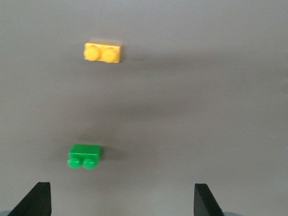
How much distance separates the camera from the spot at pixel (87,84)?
0.504 metres
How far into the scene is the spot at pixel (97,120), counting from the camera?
0.535 metres
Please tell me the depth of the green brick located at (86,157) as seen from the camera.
0.527 metres
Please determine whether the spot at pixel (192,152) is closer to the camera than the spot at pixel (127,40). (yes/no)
no
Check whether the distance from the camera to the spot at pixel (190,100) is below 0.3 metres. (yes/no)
no
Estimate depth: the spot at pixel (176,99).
0.516 metres
